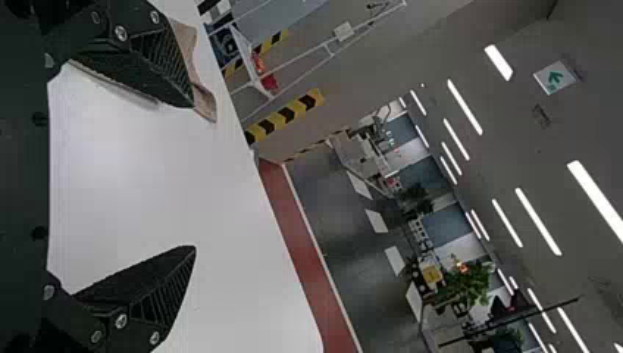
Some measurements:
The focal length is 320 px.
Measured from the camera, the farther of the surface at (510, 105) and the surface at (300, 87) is the surface at (510, 105).
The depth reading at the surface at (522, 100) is 12.5 feet.
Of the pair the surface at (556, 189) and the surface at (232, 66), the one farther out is the surface at (556, 189).
